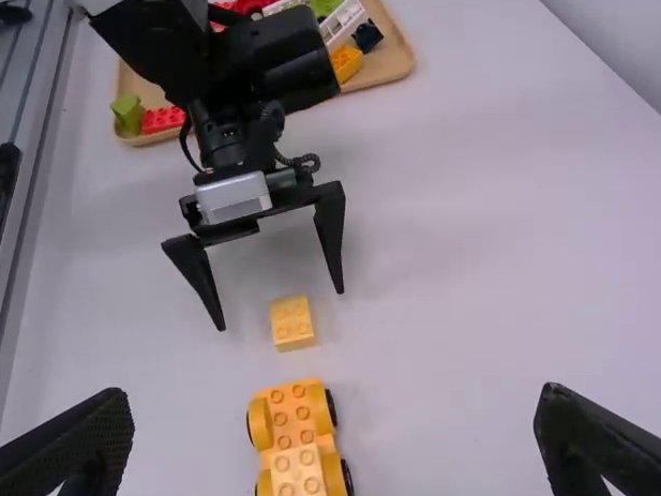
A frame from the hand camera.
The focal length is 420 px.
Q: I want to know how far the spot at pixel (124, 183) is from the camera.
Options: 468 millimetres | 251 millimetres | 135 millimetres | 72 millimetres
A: 468 millimetres
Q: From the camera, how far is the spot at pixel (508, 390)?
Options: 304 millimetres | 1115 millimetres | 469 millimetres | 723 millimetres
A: 304 millimetres
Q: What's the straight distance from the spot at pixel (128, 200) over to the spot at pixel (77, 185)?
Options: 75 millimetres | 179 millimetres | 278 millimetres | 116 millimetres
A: 75 millimetres
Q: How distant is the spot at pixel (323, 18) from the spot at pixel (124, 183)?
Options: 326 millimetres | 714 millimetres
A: 326 millimetres
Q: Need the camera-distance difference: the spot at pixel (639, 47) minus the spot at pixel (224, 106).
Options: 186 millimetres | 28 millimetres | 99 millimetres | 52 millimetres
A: 186 millimetres
